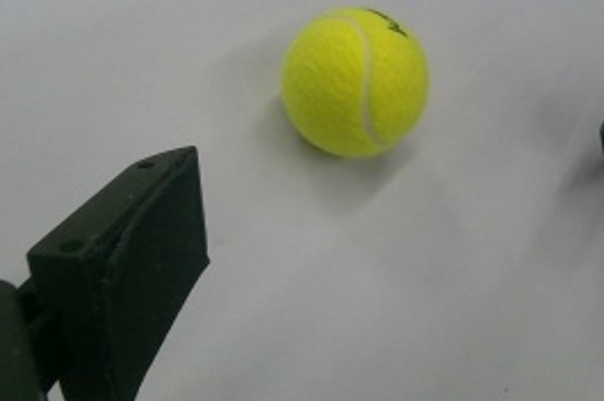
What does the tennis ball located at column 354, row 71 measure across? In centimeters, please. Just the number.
6.1
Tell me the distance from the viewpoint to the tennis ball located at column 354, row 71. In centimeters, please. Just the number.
19.5
